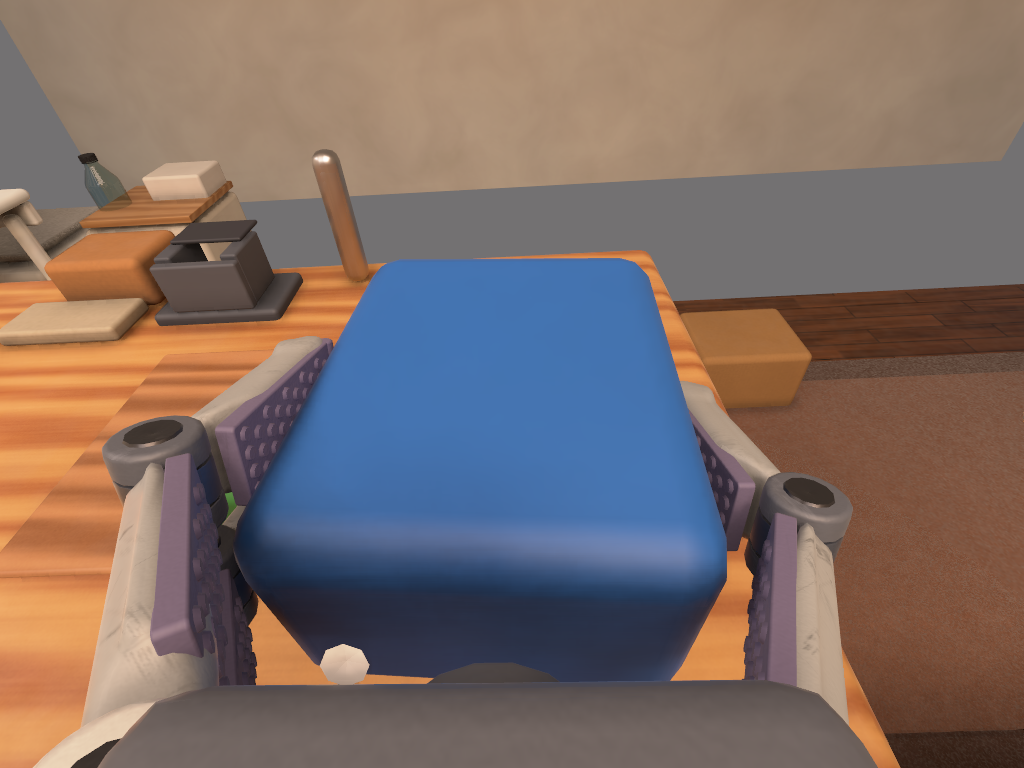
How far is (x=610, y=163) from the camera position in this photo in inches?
117.87

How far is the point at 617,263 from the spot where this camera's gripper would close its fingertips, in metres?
0.062

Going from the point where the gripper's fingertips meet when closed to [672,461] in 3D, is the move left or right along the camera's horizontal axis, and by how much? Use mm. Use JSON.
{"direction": "right", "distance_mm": 33}

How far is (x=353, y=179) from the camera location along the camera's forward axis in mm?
3035

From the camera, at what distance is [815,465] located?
1.332 metres

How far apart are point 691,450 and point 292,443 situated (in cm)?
7.9

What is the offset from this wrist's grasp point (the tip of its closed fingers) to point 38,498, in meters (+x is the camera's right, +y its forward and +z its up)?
(-0.357, 0.239, -0.075)

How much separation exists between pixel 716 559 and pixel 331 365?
91 millimetres

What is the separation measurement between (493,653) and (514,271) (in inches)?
3.94

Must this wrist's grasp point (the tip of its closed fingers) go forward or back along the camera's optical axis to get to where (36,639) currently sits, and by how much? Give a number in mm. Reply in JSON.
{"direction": "forward", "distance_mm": 159}

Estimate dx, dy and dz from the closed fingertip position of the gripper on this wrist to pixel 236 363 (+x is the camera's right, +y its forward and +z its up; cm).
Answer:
(-26.9, 34.9, 3.2)

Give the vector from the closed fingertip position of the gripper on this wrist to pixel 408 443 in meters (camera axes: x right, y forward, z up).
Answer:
(-0.017, -0.037, 0.000)

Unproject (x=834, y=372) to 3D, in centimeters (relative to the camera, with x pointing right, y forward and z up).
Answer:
(106.9, 161.5, 3.8)

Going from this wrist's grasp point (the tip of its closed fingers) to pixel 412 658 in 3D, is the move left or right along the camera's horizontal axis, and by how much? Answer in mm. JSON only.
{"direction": "left", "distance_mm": 17}

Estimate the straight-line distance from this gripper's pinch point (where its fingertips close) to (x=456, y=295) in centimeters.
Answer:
3.9

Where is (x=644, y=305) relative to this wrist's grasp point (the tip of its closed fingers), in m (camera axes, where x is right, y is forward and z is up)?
(0.039, -0.001, 0.033)

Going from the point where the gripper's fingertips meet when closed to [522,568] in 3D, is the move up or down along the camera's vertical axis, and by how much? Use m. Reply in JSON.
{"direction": "down", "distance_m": 0.018}

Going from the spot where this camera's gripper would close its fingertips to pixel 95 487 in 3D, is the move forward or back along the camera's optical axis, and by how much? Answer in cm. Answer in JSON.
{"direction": "forward", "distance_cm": 24.0}

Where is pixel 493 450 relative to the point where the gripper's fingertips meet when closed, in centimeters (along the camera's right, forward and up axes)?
(0.0, -3.9, -0.1)

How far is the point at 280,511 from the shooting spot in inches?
3.35
